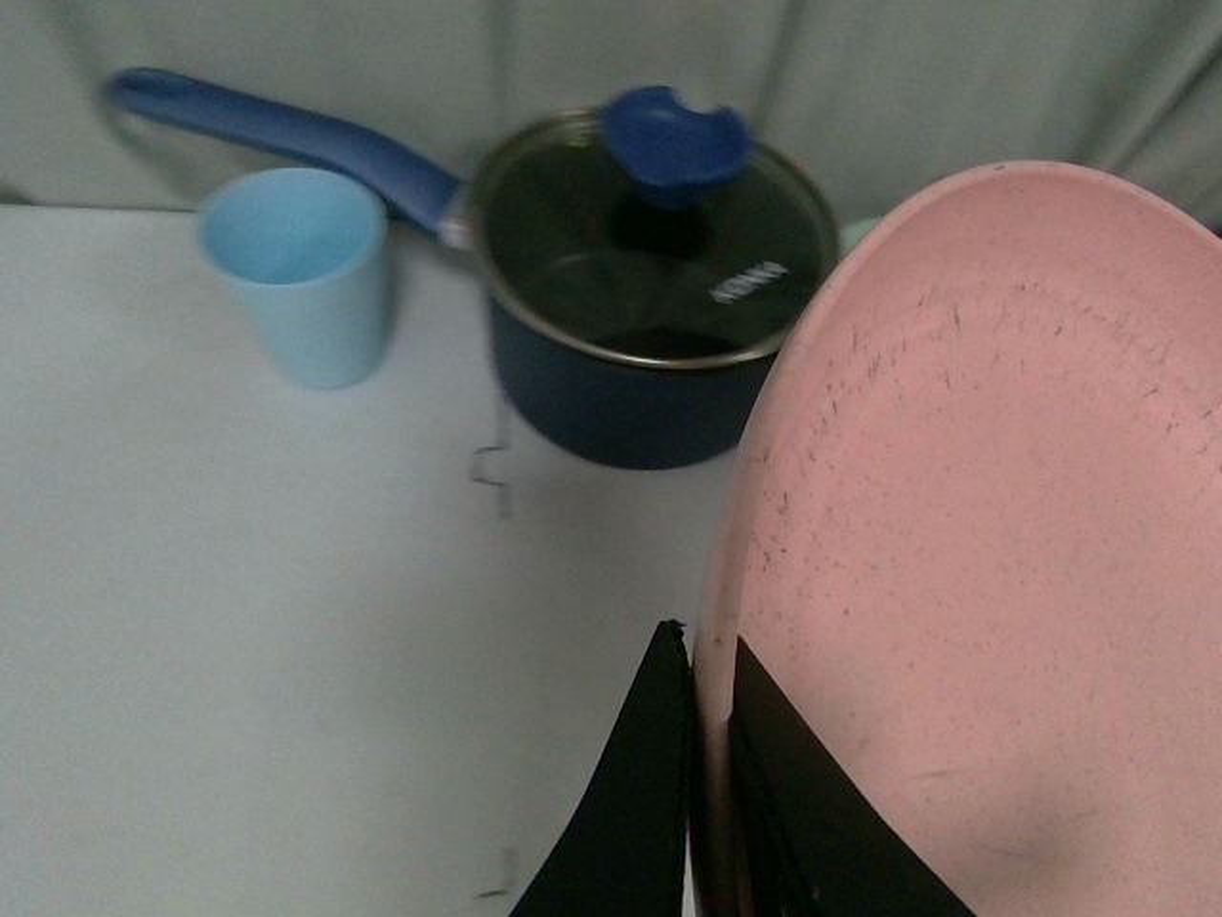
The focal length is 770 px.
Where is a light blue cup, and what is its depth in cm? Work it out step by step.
Location: (294, 237)
Opposite edges: (288, 169), (305, 387)
Size in pixels = √((305 − 288)² + (387 − 169)²) = 219 px
True size ≈ 10.1 cm
Depth = focal length × true size ÷ size in pixels = 770 × 10.1 ÷ 219 = 35.5 cm
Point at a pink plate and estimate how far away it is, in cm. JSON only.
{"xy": [969, 549], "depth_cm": 14.1}
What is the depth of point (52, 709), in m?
0.293
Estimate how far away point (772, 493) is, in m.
0.123
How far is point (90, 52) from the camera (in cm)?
33.8
